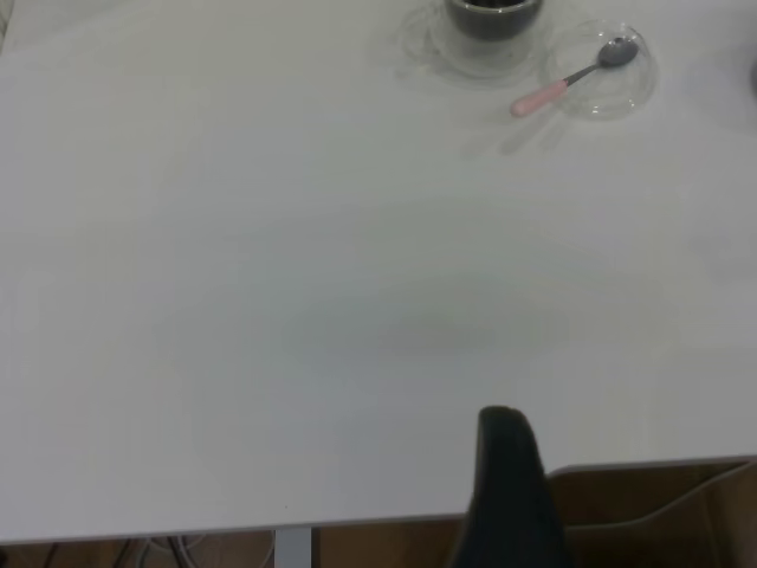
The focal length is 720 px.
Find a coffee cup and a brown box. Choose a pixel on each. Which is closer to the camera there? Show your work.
Coffee cup: at (491, 18), depth ≈ 52.9 cm
Brown box: at (661, 510), depth ≈ 115.1 cm
Depths: 52.9 < 115.1
Answer: coffee cup
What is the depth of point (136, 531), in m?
0.459
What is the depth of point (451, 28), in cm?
56.9
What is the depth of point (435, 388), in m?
0.484
